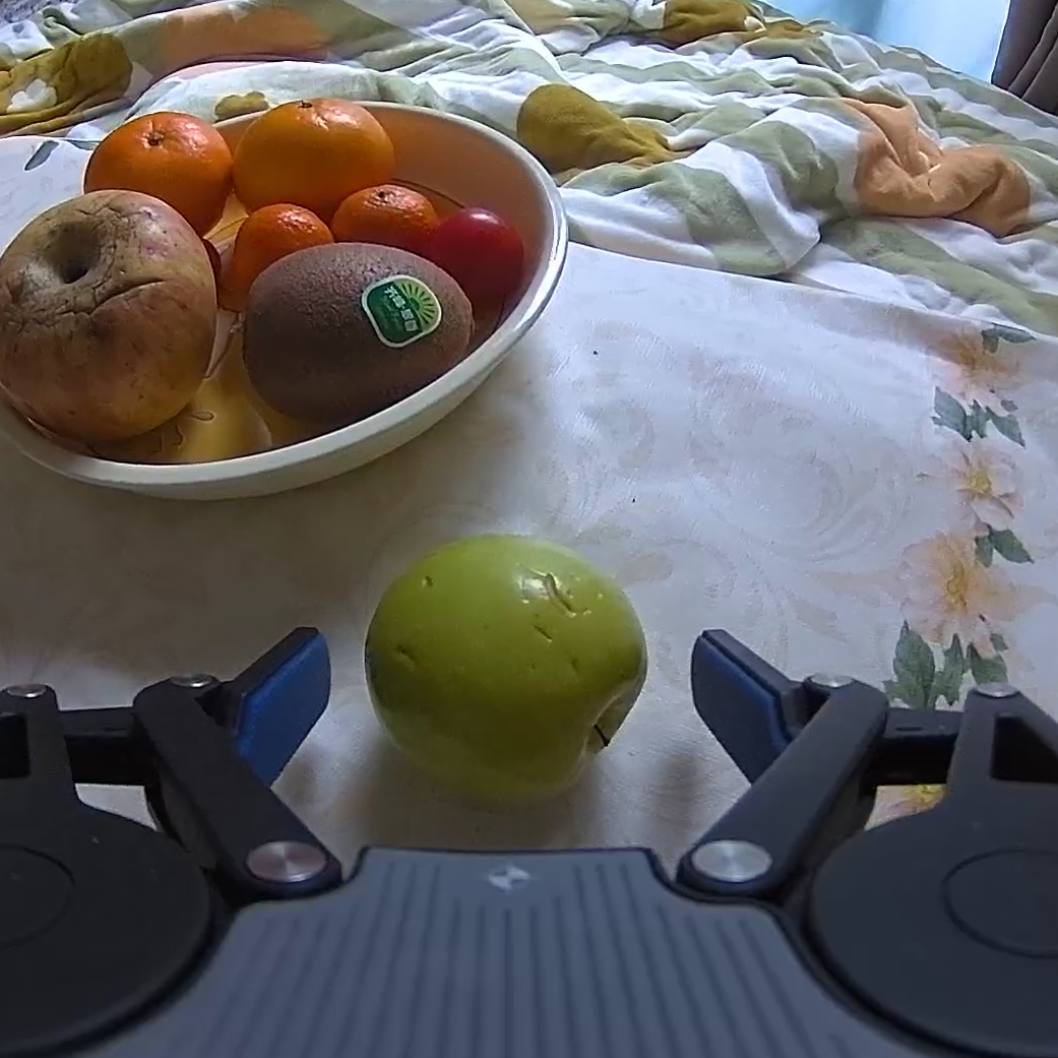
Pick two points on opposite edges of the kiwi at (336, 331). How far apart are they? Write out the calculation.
Actual size ≈ 6.0 cm
Edges: (246, 369), (456, 282)
Apparent size = √((456 - 246)² + (369 - 282)²) = 227 px
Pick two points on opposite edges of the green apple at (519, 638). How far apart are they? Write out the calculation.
Actual size ≈ 4.3 cm
Edges: (415, 761), (585, 562)
Apparent size = √((585 - 415)² + (761 - 562)²) = 262 px
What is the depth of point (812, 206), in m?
0.578
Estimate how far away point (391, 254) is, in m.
0.195
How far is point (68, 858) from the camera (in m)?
0.050
